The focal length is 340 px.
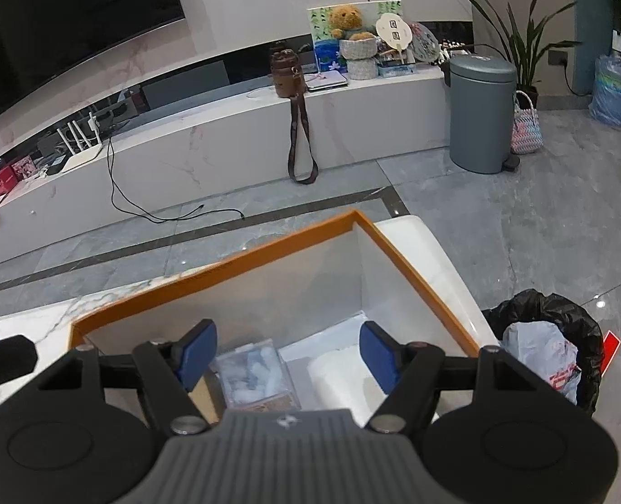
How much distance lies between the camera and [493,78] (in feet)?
2.737

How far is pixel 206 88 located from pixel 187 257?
721 mm

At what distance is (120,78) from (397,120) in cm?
111.3

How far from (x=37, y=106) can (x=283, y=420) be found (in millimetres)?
1723

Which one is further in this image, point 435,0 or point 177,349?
point 435,0

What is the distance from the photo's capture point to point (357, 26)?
40.39 inches

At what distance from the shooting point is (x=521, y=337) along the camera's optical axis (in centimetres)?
38.0

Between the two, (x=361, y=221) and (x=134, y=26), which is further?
(x=134, y=26)

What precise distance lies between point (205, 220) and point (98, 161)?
489mm

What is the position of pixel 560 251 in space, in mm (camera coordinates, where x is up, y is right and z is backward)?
(0, 714, -779)

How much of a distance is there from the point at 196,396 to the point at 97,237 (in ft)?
4.318

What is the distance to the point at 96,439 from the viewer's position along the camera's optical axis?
4.2 cm

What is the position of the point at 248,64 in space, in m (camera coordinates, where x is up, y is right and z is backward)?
(0.748, -0.240, -1.197)

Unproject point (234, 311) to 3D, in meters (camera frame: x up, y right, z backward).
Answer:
(-0.041, -0.052, -0.227)

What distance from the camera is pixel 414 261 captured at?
334 mm

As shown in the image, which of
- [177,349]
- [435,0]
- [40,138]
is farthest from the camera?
[40,138]

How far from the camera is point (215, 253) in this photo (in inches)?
40.32

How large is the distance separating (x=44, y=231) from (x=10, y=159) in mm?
521

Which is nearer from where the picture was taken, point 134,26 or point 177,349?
point 177,349

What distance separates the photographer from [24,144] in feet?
3.851

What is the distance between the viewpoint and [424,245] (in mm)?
346

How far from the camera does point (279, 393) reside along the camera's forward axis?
21.0cm

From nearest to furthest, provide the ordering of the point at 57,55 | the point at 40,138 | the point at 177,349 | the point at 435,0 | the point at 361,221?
the point at 177,349 → the point at 361,221 → the point at 57,55 → the point at 435,0 → the point at 40,138
